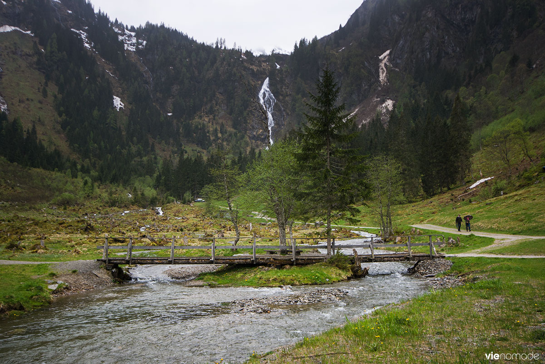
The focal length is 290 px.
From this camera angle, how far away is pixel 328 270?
24703 mm

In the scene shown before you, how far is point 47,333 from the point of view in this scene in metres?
12.9

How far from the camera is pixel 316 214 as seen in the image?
27188mm

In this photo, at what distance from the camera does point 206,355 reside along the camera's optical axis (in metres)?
10.1

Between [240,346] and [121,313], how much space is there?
29.9 ft

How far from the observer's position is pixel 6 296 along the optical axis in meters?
16.4

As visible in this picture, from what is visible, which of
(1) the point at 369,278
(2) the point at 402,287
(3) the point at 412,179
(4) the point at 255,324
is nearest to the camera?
(4) the point at 255,324

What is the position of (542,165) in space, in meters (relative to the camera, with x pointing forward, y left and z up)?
(51.69, -48.85, 3.00)

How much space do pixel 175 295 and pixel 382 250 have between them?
28.5 meters

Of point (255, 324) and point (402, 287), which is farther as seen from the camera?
point (402, 287)

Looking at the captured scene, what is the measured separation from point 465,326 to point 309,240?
134 feet

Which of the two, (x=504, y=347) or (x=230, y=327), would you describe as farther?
(x=230, y=327)

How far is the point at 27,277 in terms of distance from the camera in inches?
812

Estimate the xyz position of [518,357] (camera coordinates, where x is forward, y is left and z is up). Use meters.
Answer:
(6.23, -5.39, -3.84)

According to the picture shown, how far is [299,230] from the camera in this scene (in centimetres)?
6612

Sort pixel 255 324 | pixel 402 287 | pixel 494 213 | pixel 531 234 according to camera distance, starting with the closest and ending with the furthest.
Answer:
pixel 255 324
pixel 402 287
pixel 531 234
pixel 494 213

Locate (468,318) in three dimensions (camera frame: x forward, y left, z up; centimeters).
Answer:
(1003, -689, -478)

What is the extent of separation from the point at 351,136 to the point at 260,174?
1124cm

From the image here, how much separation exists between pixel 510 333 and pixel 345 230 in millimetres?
53494

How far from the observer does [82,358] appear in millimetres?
10383

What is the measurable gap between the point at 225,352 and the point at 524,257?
2400 centimetres

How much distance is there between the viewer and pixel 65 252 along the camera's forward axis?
33.9 m
